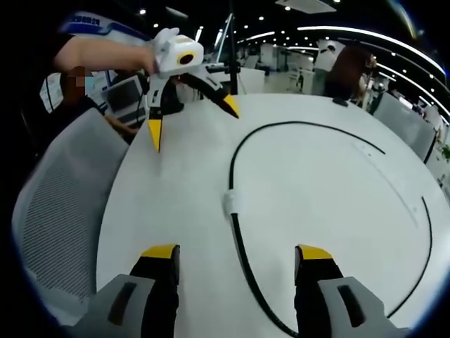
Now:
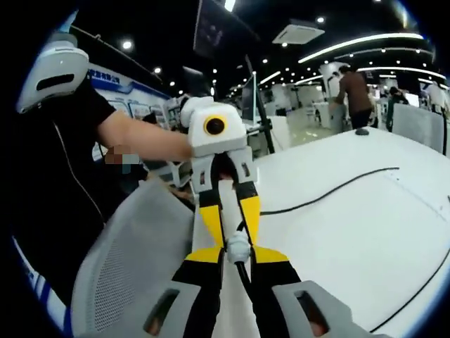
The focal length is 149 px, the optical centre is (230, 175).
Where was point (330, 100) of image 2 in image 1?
[317, 71]
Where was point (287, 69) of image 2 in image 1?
[282, 32]
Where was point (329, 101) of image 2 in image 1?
[316, 72]
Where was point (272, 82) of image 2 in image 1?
[263, 40]
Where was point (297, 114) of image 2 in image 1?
[280, 75]
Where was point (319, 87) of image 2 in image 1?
[311, 58]
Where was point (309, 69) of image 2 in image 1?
[306, 38]
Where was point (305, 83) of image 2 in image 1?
[298, 50]
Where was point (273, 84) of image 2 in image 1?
[263, 42]
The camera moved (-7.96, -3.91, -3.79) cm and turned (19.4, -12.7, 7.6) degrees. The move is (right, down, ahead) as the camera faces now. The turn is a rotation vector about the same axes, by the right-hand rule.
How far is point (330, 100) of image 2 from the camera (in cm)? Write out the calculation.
Same point in image 1: (317, 71)
Lens distortion: too large to triangulate
Depth ≈ 258.1 cm
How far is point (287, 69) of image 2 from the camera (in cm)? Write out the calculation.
Same point in image 1: (282, 32)
Lens distortion: too large to triangulate
Depth ≈ 421.5 cm
